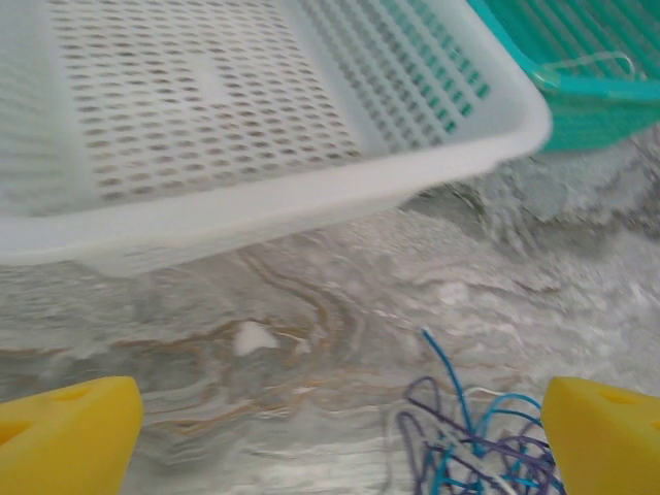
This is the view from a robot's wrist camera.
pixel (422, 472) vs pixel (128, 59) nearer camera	pixel (422, 472)
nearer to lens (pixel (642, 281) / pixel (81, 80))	pixel (81, 80)
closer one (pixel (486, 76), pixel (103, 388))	pixel (103, 388)
